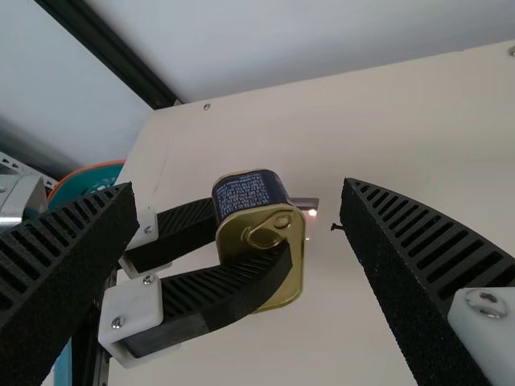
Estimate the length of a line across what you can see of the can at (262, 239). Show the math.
Real size ≈ 5.5 cm
Edges: (215, 243), (304, 236)
Size in the image = √((304 - 215)² + (243 - 236)²) = 89 px
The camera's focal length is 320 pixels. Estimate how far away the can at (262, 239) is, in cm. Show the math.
Distance = focal length × real size / size in the image = 320 × 5.5 / 89 = 19.8 cm
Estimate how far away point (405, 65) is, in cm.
39.8
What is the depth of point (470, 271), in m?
0.07
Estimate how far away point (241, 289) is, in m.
0.16
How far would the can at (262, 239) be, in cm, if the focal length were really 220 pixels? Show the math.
Distance = focal length × real size / size in the image = 220 × 5.5 / 89 = 13.6 cm
